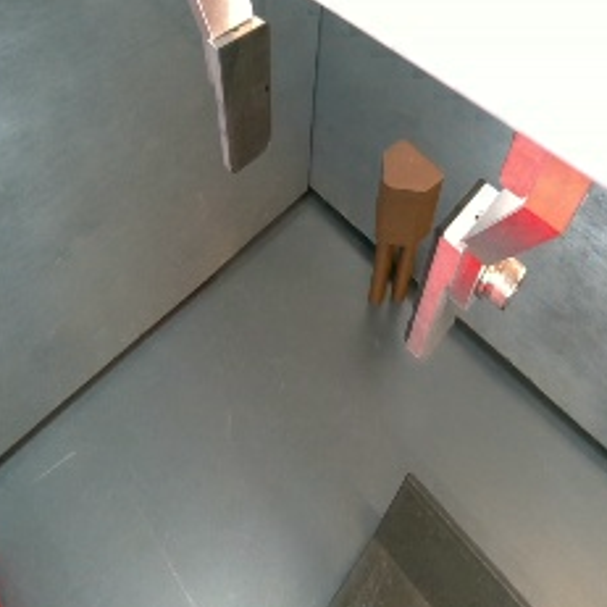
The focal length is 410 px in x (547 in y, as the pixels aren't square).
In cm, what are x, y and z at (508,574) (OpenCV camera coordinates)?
(12.9, 12.8, 25.7)

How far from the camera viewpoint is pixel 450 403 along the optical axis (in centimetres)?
31.2

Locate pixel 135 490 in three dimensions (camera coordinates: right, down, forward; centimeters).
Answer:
(-11.6, 9.7, 27.9)

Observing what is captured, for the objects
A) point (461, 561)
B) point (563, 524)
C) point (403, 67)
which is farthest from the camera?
point (403, 67)

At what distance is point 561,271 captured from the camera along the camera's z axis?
0.300 meters

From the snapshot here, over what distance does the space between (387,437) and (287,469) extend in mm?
75

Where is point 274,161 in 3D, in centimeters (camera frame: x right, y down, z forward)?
(-2.7, -10.0, 38.8)

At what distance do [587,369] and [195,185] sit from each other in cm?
31.8

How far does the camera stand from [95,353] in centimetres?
31.2

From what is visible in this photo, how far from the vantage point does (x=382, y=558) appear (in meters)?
0.255

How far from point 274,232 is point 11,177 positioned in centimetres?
20.8

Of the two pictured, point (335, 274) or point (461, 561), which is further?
point (335, 274)

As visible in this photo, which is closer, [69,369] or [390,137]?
[69,369]

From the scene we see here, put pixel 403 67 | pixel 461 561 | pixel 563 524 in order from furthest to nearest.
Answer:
pixel 403 67 > pixel 563 524 > pixel 461 561

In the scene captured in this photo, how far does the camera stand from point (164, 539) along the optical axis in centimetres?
26.5

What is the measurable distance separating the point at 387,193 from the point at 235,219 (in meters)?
0.149

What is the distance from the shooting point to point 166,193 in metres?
0.337

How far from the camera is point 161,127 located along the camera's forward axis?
0.333 metres

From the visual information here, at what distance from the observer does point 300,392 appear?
315 millimetres

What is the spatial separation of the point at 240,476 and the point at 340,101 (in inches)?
10.72

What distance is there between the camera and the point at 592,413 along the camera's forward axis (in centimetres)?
28.8

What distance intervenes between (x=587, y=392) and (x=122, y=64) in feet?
1.277

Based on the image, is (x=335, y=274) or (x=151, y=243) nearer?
(x=151, y=243)
